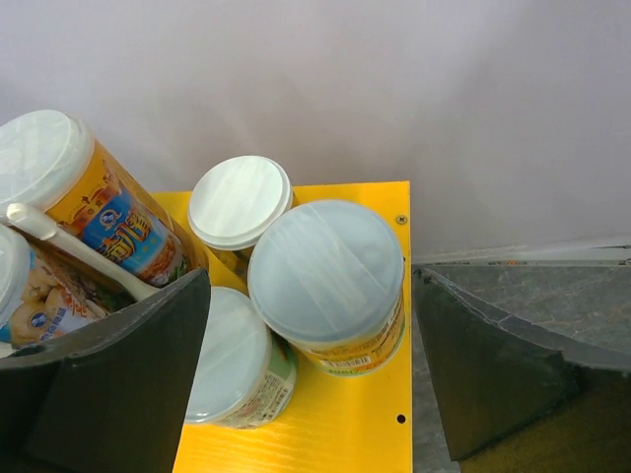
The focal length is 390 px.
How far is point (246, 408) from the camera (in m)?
0.189
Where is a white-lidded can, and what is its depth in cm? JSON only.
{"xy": [244, 381], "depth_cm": 18.0}
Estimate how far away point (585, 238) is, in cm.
58.0
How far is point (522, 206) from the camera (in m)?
0.512
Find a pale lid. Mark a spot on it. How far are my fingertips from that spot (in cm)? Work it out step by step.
Where the fingertips would meet: pixel (310, 281), depth ≈ 14.9 cm
Pale lid: pixel (325, 275), depth ≈ 18.0 cm
Ahead = object depth - fingertip depth = 18.0 - 14.9 = 3.1 cm
Right of the fingertips ≈ 0.7 cm
Down from the fingertips ≈ 0.1 cm
Distance = √(ahead² + right² + down²) = √(3.1² + 0.7² + 0.1²) = 3.2 cm
